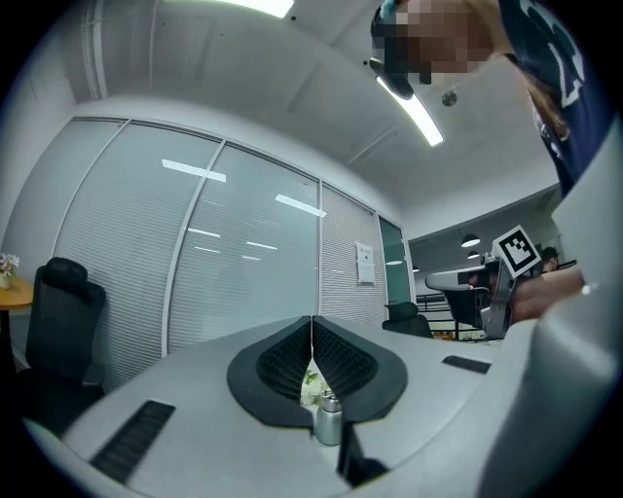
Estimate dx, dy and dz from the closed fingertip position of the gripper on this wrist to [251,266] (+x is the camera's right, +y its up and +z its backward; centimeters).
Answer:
(-42.5, -9.8, -88.8)

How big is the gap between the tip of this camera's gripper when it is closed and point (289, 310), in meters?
1.056

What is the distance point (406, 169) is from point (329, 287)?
326.8cm

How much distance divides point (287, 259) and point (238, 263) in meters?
0.378

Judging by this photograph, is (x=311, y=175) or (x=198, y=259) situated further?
(x=311, y=175)

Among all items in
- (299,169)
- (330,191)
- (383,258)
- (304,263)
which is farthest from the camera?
(383,258)

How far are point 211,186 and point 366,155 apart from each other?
8.128 ft

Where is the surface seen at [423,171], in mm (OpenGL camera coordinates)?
(2495, 1633, -2562)

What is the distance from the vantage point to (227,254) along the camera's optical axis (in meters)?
0.929

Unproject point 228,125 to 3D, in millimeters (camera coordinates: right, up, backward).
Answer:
(-861, 1261, -1170)

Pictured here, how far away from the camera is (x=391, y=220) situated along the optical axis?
247.5cm

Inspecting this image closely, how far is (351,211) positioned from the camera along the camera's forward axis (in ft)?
6.097

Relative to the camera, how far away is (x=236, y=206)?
41.14 inches

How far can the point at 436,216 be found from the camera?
2243 millimetres

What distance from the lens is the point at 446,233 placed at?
7.539ft

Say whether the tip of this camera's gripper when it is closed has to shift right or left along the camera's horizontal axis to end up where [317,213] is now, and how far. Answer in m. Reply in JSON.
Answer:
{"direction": "right", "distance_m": 0.069}

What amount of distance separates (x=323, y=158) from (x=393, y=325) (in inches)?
83.30

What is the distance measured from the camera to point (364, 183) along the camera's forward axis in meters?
2.322

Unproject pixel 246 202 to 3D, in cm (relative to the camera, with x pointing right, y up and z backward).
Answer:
(-51.0, 34.5, -110.3)

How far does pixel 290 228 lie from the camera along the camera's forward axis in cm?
126.8

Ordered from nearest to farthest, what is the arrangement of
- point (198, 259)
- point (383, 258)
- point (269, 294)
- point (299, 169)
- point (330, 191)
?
point (198, 259), point (269, 294), point (299, 169), point (330, 191), point (383, 258)

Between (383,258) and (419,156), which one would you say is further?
(419,156)

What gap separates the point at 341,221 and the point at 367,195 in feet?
3.196

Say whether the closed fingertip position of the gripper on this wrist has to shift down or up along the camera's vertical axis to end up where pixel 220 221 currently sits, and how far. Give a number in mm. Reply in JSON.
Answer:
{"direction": "up", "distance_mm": 229}

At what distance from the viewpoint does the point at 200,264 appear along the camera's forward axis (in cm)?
81.4

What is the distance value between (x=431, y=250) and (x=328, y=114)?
324.8 centimetres

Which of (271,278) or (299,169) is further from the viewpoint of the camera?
(299,169)
